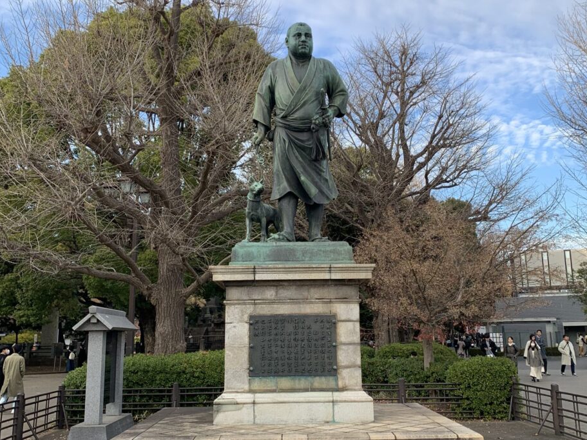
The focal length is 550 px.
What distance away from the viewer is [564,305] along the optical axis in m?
41.5

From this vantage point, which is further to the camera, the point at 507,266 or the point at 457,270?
the point at 507,266

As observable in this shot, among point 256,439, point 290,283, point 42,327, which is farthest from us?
point 42,327

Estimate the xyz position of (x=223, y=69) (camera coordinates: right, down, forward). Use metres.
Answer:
(-2.01, -4.30, 15.77)

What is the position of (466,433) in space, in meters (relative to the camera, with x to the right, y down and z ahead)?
(1.91, 2.35, 6.06)

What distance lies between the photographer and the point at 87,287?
2347cm

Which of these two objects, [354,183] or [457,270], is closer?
[457,270]

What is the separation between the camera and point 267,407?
21.6 feet

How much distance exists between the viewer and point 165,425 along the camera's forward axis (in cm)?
710

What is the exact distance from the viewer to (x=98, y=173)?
502 inches

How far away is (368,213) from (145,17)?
1118cm

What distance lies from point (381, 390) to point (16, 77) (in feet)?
37.9

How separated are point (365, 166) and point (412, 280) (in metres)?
8.53

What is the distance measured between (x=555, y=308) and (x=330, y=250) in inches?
1576

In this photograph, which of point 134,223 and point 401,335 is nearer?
point 134,223

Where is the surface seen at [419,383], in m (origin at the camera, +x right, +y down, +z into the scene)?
(2.77, 3.59, 12.04)

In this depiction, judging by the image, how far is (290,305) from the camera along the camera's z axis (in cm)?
693

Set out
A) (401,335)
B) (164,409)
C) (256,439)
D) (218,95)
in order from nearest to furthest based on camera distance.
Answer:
(256,439)
(164,409)
(218,95)
(401,335)

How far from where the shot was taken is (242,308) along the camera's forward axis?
692 centimetres

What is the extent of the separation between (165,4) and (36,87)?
468 cm

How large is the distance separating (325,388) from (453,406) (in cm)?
724

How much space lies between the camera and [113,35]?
46.6 ft

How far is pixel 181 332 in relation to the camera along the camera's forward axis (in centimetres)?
1522
